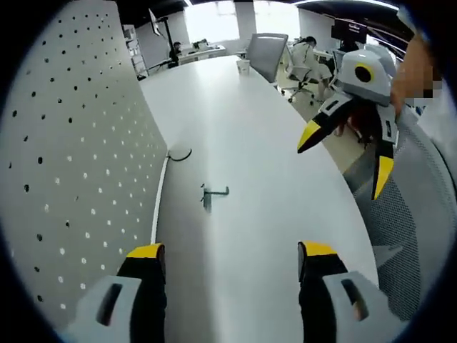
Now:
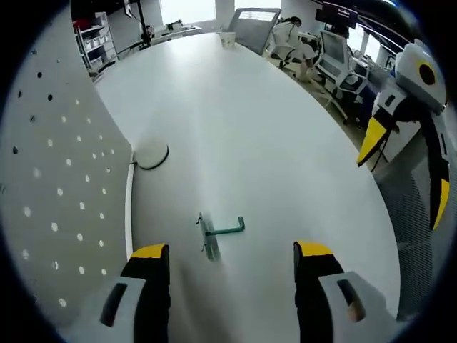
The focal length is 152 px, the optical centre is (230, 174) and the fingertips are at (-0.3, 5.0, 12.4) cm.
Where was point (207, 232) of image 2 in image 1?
[206, 192]
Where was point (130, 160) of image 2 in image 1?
[165, 155]
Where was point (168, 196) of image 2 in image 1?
[188, 175]
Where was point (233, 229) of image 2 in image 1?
[221, 192]
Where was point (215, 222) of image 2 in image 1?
[212, 188]
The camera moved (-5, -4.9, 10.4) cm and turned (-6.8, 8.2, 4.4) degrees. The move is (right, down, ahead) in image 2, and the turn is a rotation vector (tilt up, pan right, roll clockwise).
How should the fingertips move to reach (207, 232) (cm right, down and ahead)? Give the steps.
In image 1: (206, 192)
Lens distortion: too large to triangulate
Estimated depth: about 13.8 cm
Right of the camera: about -2.2 cm
Down from the camera: about 5.6 cm
Offset = (right, down, depth) - fingertips = (-2.2, 5.6, 13.8) - (-0.3, 5.0, 12.4) = (-1.9, 0.6, 1.4) cm
Between the fingers? maybe
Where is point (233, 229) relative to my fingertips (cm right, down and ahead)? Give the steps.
In image 1: (221, 192)
Lens distortion: small
Corrected for the turn = (221, 192) rotated by (6.8, -8.2, -4.4) degrees = (200, 176)
Shift in y = 176 - 229 = -53 px
Pixels from centre = 176 - 174 = 2 px
Depth = (focal length * move down - pixels from centre * move ahead) / shift = (152 * (-4.9) - 2 * 10.4) / (-53) = (-744.8 - 20.8) / (-53) = -765.6 / (-53) = 14.4 cm
Right of the camera: about 0.3 cm
Down from the camera: about 5.5 cm
Offset = (right, down, depth) - fingertips = (0.3, 5.5, 14.4) - (-0.3, 5.0, 12.4) = (0.6, 0.5, 2.0) cm
Between the fingers? no
